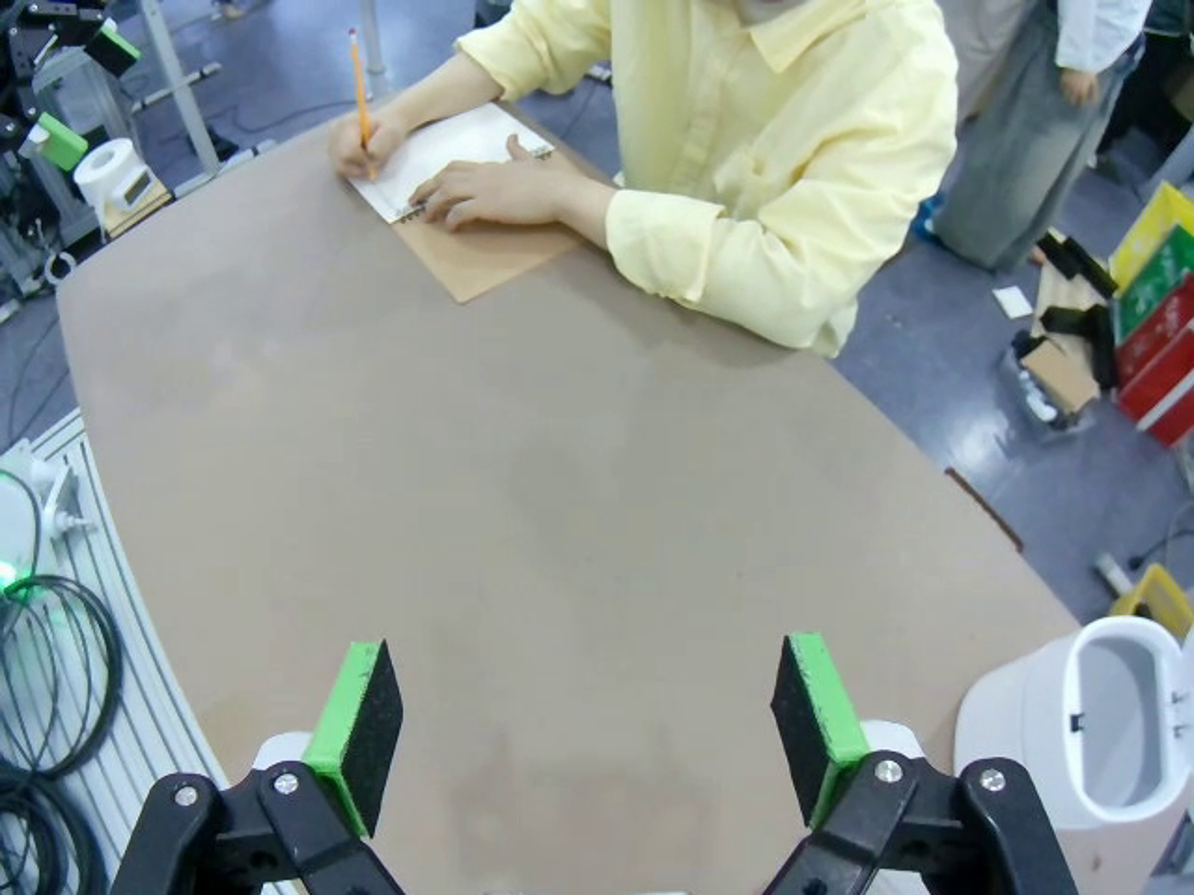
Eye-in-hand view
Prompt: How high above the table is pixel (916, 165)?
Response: Measured up from the table, pixel (916, 165) is at 157 millimeters.

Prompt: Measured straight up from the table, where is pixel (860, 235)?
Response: Measured up from the table, pixel (860, 235) is at 102 millimeters.

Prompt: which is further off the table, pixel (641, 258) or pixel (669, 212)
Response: The one that's higher is pixel (669, 212).

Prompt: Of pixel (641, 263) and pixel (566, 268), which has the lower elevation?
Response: Of pixel (641, 263) and pixel (566, 268), pixel (566, 268) is lower.

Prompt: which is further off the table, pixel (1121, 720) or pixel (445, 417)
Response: Of pixel (1121, 720) and pixel (445, 417), pixel (1121, 720) is higher.

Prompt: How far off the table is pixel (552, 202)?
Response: Measured up from the table, pixel (552, 202) is at 44 millimeters.

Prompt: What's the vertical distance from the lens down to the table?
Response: The lens's height over the table is 462 millimeters.

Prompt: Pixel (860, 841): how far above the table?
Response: Measured up from the table, pixel (860, 841) is at 376 millimeters.

